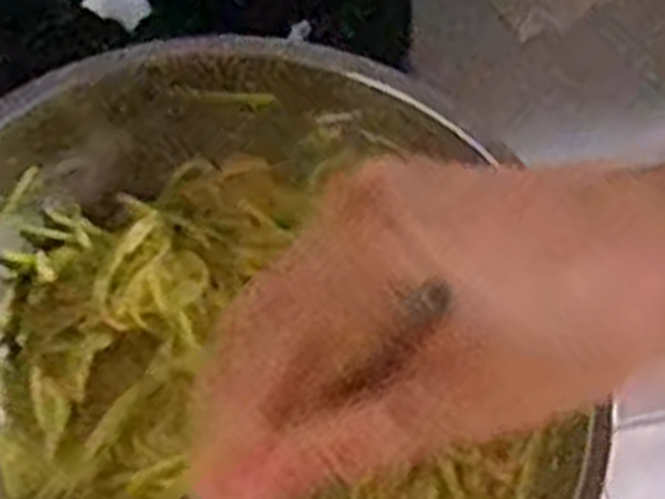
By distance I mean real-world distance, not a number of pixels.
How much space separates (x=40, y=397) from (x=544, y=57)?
1.188 ft

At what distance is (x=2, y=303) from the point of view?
1.449 feet

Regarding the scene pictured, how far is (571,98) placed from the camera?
66.9 centimetres

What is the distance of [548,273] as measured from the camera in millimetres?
254

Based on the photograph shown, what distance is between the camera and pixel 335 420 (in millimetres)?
258

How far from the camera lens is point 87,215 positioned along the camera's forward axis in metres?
0.458

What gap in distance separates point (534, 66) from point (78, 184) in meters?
0.316

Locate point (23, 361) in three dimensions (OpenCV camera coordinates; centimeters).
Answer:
(-11.2, 4.1, 44.8)

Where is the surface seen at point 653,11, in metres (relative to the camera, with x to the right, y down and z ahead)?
(0.178, -0.133, 0.648)

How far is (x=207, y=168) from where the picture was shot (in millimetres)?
468

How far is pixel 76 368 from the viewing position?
17.60 inches

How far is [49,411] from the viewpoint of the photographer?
17.44 inches

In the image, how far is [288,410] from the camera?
0.257 metres

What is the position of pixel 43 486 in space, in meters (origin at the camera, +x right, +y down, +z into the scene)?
(-0.102, 0.085, 0.435)
